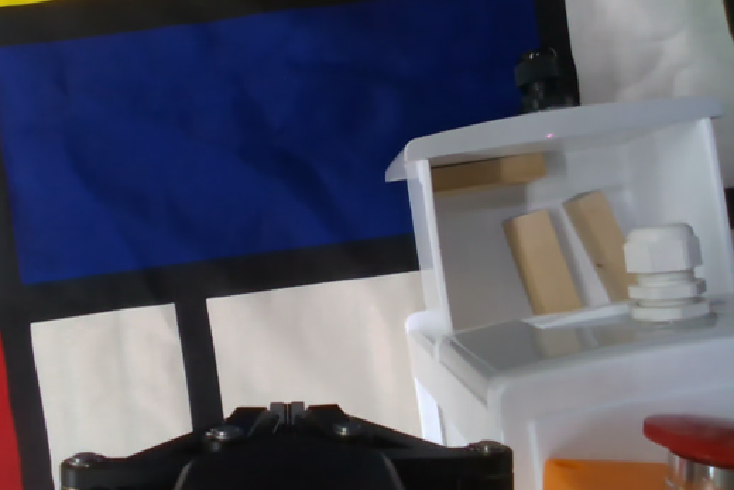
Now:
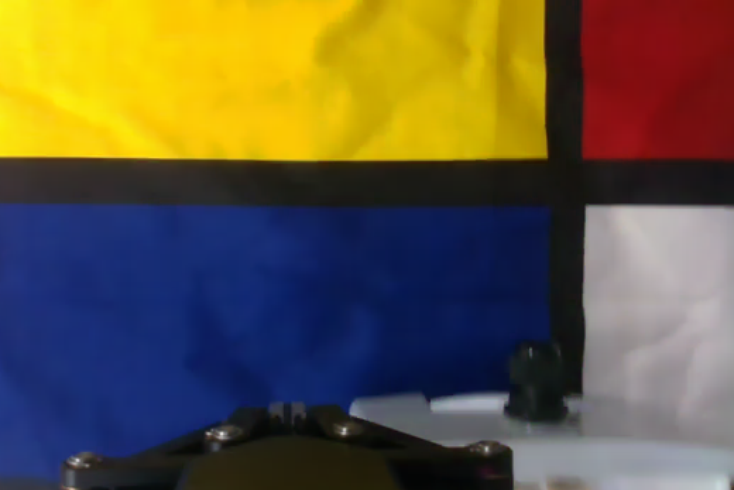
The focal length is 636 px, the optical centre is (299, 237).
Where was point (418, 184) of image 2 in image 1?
out of view
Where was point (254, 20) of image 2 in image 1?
out of view
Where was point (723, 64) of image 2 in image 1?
out of view
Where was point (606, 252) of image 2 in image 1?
[583, 7]
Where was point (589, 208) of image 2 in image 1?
out of view
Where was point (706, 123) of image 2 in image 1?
out of view
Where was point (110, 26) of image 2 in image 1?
out of view
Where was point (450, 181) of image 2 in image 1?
out of view
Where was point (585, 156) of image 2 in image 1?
out of view
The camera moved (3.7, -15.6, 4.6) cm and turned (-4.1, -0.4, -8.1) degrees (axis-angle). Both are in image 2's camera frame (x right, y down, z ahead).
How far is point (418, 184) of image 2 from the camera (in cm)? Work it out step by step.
Same point in image 1: out of view, so can't triangulate
Depth ≈ 35.0 cm
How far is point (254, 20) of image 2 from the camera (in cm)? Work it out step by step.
Same point in image 1: out of view, so can't triangulate
Depth ≈ 34.3 cm
